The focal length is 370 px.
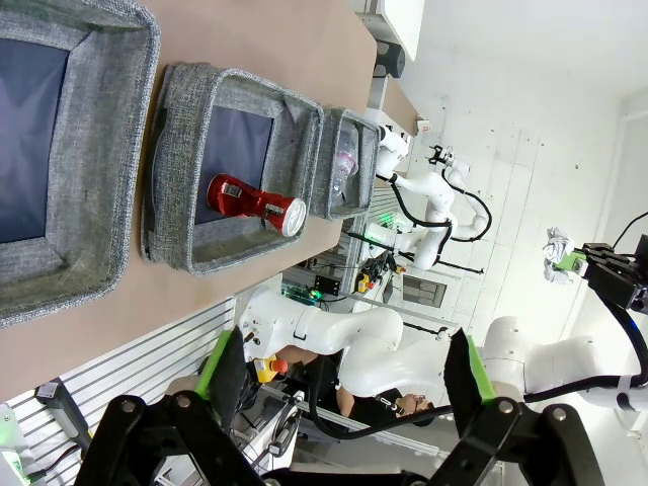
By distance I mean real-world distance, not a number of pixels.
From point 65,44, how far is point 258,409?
3.690 feet

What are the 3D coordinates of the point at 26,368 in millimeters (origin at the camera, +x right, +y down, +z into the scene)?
(-293, 117, 254)

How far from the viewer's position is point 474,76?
3133mm

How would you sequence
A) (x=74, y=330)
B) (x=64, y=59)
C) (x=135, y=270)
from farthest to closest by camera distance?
1. (x=135, y=270)
2. (x=74, y=330)
3. (x=64, y=59)

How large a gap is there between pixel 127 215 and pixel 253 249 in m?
0.245

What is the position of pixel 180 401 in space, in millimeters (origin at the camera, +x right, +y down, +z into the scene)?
(-44, 46, 97)

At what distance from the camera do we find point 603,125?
2.677 meters

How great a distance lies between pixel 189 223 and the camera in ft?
1.122

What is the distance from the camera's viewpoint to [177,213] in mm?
346

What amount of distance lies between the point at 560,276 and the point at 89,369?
0.686 m

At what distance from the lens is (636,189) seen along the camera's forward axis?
2272mm

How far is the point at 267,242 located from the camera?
569 mm

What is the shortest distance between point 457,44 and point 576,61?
3.886ft

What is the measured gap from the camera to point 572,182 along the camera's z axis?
289.3cm

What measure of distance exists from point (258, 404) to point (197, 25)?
1096 millimetres

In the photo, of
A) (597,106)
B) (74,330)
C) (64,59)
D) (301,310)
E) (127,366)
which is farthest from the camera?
(597,106)

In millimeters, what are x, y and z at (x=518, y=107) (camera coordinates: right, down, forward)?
(1806, -1333, 3015)

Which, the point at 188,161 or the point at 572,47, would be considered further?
the point at 572,47

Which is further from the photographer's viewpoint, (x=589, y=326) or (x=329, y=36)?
(x=589, y=326)

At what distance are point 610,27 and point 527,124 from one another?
1318mm

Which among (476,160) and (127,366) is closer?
(127,366)

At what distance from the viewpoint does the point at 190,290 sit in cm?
49.2

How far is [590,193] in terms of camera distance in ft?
9.274
